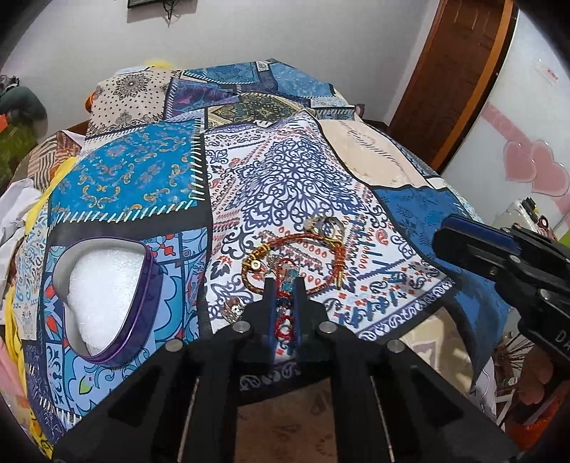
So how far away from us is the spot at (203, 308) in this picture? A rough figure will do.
About 12 cm.

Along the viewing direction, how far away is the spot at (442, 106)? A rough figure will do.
The depth is 123 cm.

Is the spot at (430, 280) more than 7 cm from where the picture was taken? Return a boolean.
True

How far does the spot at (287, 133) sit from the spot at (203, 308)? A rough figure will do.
Straight line: 22 cm.

